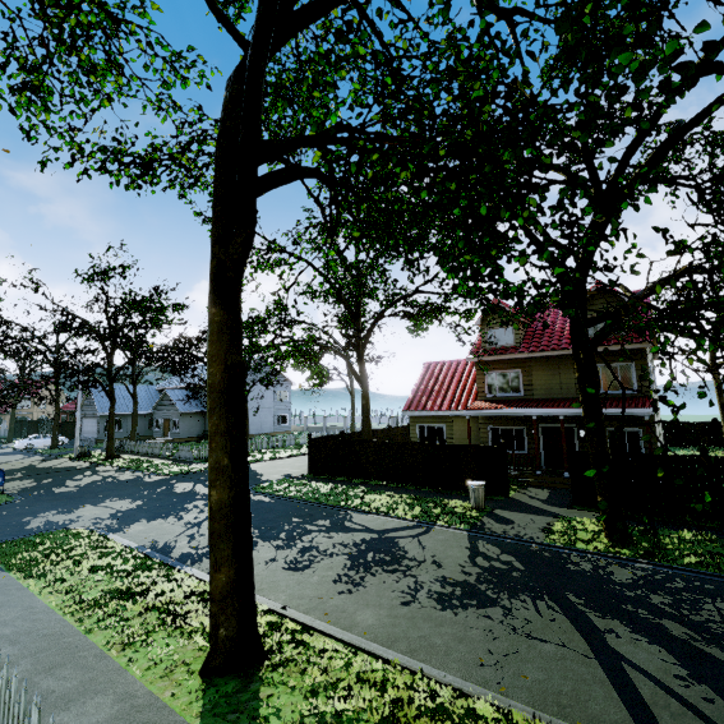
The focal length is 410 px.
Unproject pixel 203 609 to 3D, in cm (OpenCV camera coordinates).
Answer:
(-324, 505, 853)

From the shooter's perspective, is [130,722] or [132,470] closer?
[130,722]

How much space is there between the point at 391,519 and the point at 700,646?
363 inches

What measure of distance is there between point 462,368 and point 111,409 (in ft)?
92.1

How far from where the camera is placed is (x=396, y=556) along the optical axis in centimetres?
1152

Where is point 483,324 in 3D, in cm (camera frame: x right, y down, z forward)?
(693, -216, 2342)

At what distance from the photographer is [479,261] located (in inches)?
318

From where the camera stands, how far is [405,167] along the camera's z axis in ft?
21.2

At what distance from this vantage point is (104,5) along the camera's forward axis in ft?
36.5

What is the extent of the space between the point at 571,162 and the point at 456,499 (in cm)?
1431

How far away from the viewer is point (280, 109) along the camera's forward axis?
51.7ft

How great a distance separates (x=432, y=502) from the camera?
16.9 m

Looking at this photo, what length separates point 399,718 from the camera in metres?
5.63

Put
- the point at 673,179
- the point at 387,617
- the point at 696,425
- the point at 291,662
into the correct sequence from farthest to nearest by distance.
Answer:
the point at 696,425 → the point at 673,179 → the point at 387,617 → the point at 291,662

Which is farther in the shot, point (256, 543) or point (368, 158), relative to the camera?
point (256, 543)

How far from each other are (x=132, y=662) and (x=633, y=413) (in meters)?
18.6

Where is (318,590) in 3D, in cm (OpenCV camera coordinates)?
(-100, 520, 956)

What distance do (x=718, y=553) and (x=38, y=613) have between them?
16184mm

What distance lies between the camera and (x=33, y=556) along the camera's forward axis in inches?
461

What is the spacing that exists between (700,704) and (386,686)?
433 cm

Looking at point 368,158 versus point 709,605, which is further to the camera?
point 709,605

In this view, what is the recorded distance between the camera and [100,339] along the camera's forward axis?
3261cm

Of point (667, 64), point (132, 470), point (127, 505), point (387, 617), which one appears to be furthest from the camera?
point (132, 470)
